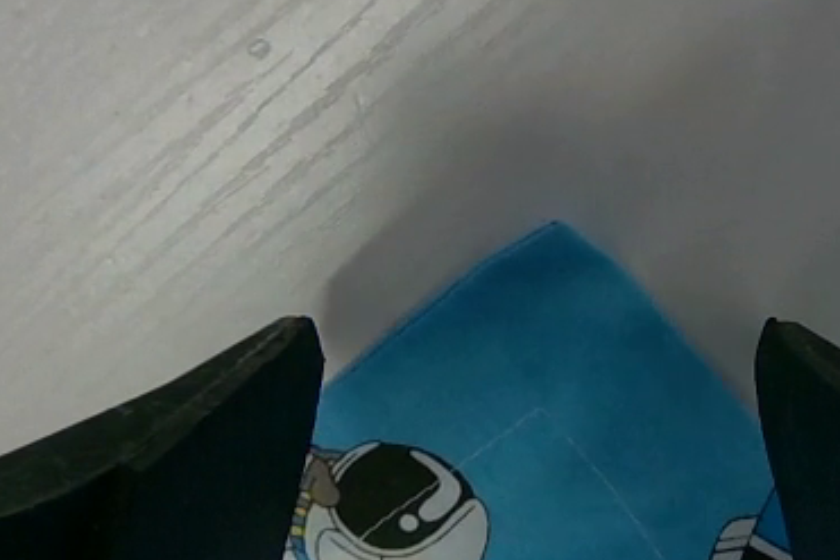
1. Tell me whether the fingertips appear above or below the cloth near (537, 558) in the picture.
Above
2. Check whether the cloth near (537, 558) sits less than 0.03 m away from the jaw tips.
No
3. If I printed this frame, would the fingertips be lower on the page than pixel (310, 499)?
No
